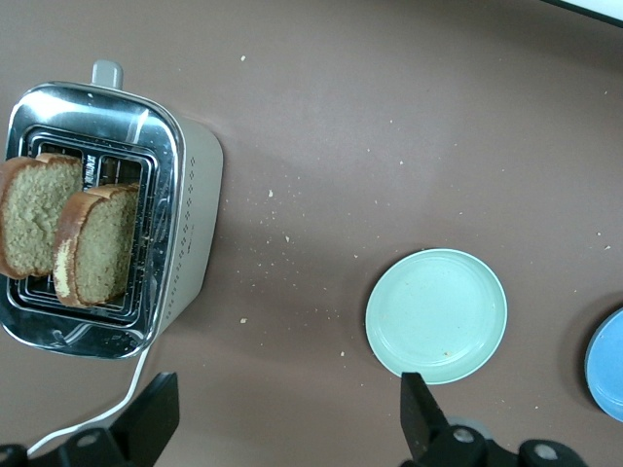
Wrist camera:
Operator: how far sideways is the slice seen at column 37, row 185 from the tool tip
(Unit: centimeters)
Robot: left 21.7 cm
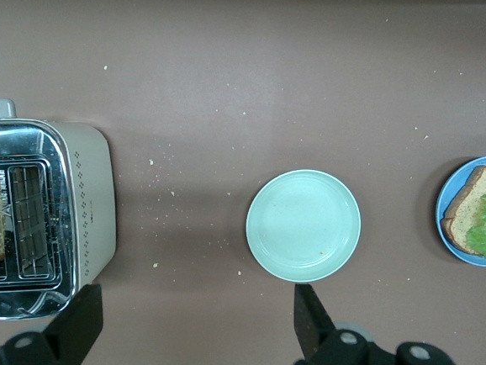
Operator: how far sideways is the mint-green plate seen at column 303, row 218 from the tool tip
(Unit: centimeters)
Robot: right 15.8 cm
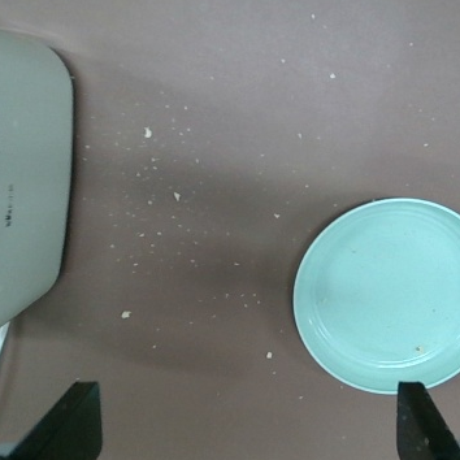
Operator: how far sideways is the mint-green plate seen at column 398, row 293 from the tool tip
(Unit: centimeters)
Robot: right 12.5 cm
